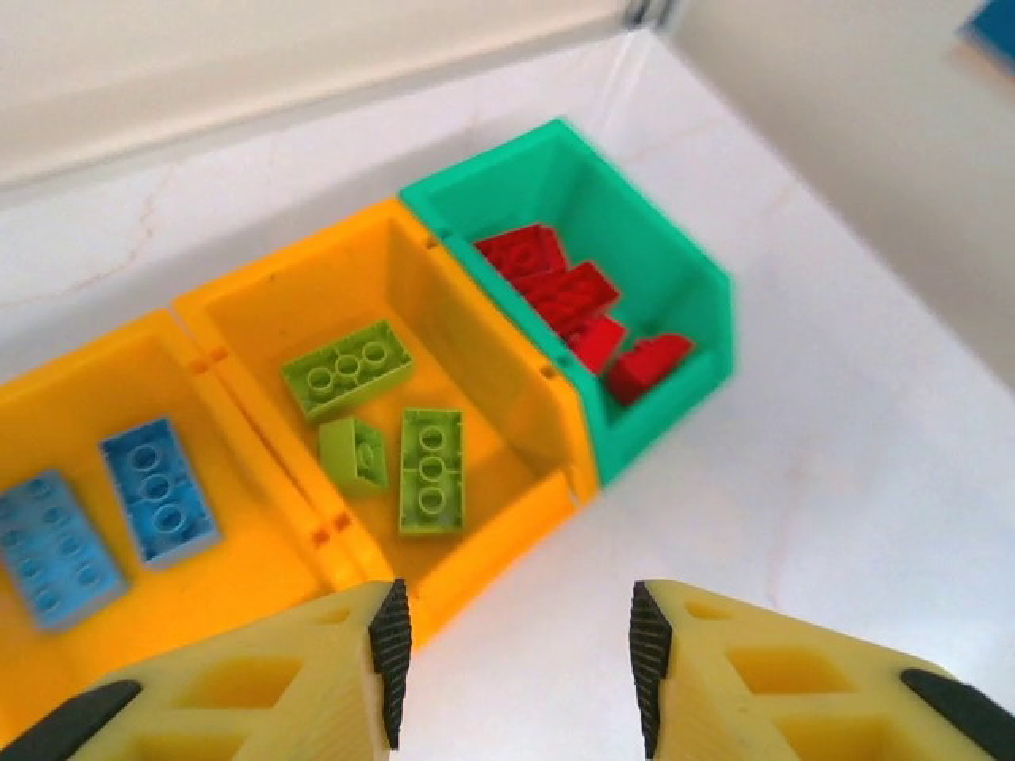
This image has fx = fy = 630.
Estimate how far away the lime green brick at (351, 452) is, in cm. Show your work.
True size ≈ 4.0 cm
Edge pixels: (348, 417), (356, 496)
Size in the image = √((356 - 348)² + (496 - 417)²) = 79 px
Depth = focal length · true size / size in the image = 630 · 4.0 / 79 = 31.9 cm
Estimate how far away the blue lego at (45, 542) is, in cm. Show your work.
True size ≈ 6.5 cm
Edge pixels: (14, 486), (87, 614)
Size in the image = √((87 - 14)² + (614 - 486)²) = 147 px
Depth = focal length · true size / size in the image = 630 · 6.5 / 147 = 27.9 cm
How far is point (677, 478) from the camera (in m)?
0.368
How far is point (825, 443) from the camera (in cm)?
40.2
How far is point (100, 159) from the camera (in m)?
0.394
